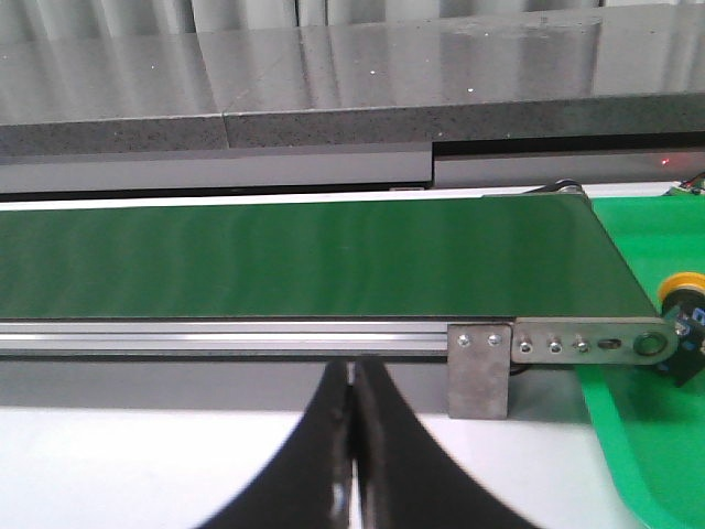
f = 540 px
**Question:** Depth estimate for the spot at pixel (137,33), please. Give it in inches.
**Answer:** 47in

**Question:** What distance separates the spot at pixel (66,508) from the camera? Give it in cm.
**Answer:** 29cm

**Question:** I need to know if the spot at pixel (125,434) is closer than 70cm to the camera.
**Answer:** Yep

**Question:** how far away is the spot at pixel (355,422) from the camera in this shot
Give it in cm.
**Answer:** 9cm

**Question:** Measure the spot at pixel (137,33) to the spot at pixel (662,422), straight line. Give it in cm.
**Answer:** 123cm

